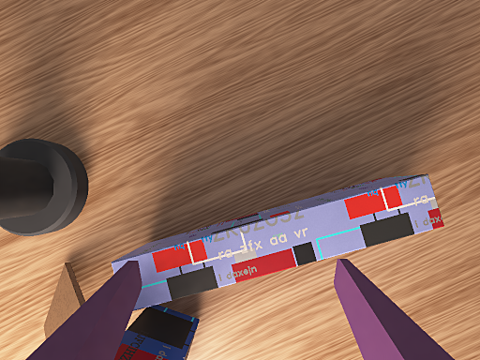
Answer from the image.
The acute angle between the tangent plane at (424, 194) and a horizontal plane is 0 degrees.
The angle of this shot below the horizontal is 87 degrees.
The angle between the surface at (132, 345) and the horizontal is 90 degrees.
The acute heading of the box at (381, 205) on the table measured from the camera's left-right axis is 16 degrees.
